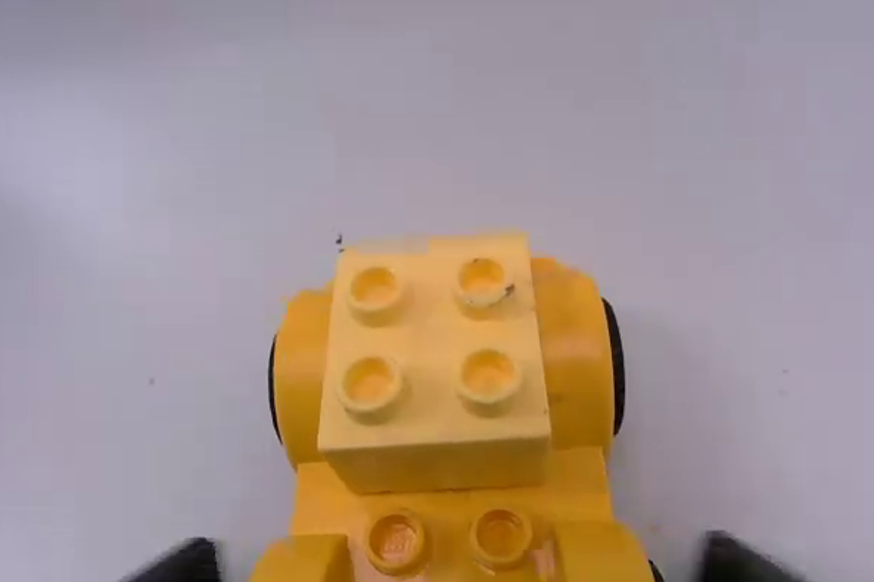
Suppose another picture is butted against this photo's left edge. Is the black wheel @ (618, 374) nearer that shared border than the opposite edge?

no

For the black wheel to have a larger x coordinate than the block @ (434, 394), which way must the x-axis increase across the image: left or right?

right

